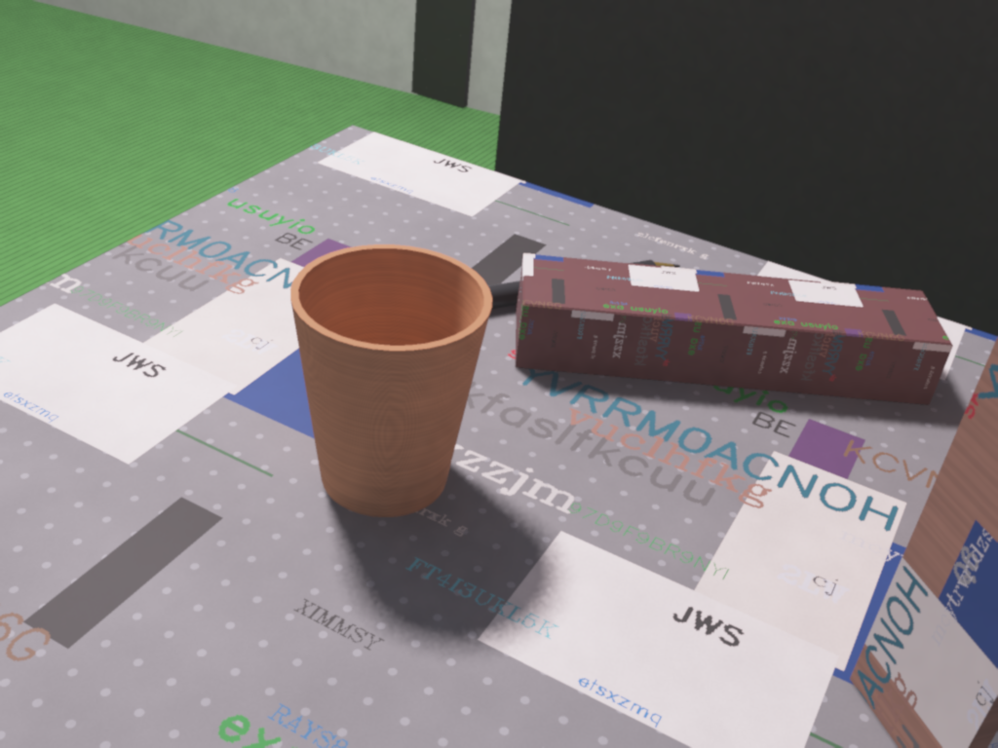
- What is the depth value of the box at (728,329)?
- Roughly 51.4 cm.
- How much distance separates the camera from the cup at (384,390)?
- About 38.9 cm.
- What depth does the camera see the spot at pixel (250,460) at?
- About 45.7 cm from the camera.
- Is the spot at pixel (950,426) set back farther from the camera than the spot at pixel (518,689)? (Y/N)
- Y
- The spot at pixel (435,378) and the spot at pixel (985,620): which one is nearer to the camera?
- That would be the spot at pixel (985,620).
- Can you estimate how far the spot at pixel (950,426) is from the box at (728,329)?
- I get 11.9 cm.
